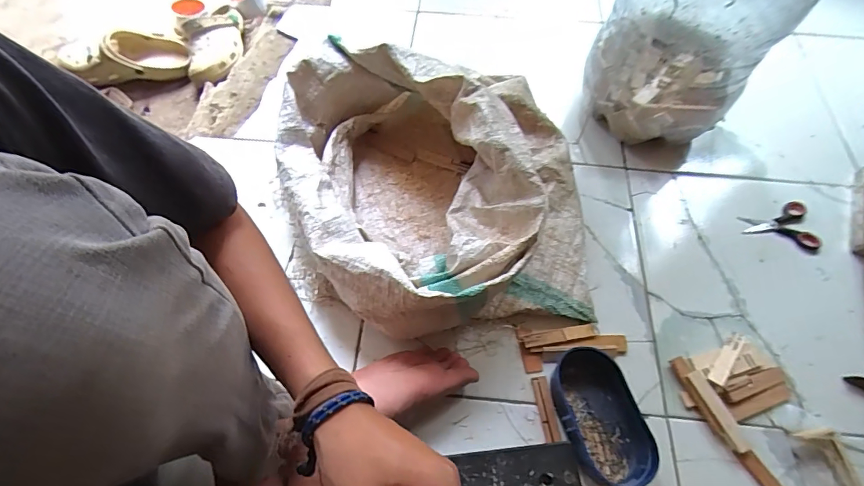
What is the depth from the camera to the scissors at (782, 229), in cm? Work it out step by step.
Opposite edges: (737, 218), (822, 242)
Physical size across the view ≈ 13.7 cm
Apparent size = √((822 - 737)² + (242 - 218)²) = 88 px
Focal length ≈ 440 px
Depth = focal length · physical size / apparent size = 440 · 13.7 / 88 = 68.5 cm
